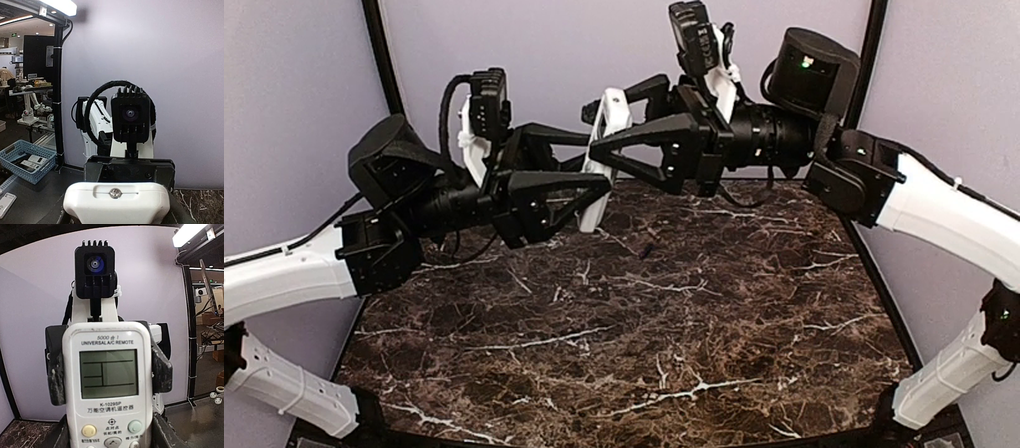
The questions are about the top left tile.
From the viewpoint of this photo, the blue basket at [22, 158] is 0.81 meters away.
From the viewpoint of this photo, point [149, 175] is 0.16 meters away.
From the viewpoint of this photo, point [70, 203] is 0.07 meters away.
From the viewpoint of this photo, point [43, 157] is 0.82 meters away.
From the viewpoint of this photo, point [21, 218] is 0.46 meters away.
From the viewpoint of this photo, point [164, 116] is 0.66 meters away.
